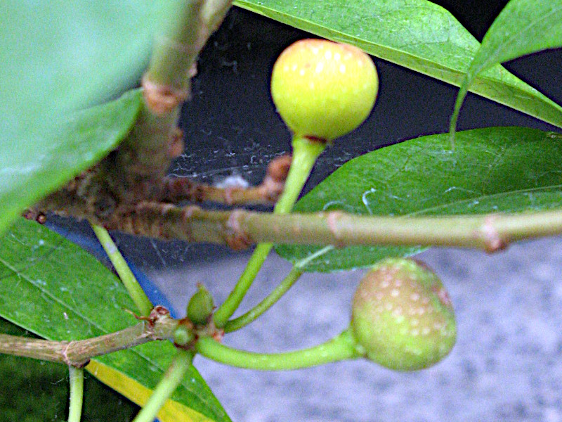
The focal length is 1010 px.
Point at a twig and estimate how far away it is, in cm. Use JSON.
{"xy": [233, 193], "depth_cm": 14.6}
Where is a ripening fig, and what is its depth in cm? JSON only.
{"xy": [403, 316], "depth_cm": 15.4}
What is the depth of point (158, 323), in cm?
18.2
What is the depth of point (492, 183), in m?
0.202
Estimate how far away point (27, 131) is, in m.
0.089
